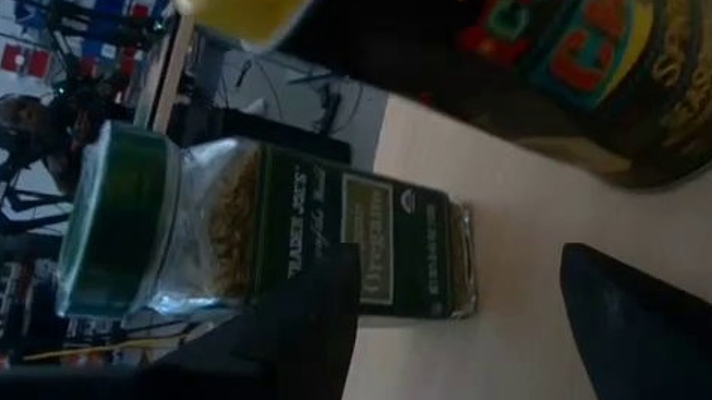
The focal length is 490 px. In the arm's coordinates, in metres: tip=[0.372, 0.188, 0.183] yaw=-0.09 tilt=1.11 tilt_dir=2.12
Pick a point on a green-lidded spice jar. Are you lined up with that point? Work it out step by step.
Green-lidded spice jar: pixel (206, 220)
Going straight down, the gripper lands at: (560, 289)
Error right in the image ≈ -0.029 m
Error up in the image ≈ 0.006 m
Image right, in the arm's axes = (cos(yaw), sin(yaw)) = (cos(-0.09), sin(-0.09)) = (0.996, -0.090)
Image up, in the arm's axes = (-sin(yaw), cos(yaw)) = (0.090, 0.996)
Move = error right × image right + error up × image up = -0.029 × (0.996, -0.090) + 0.006 × (0.090, 0.996) = (-0.028, 0.009) m
New position = tip + move = (0.372, 0.188) + (-0.028, 0.009) = (0.344, 0.197) m
Length of the move = √((-0.028)² + 0.009²) = 0.029 m
Lined up (within 0.02 m)? 0.029 ≥ 0.02, so no
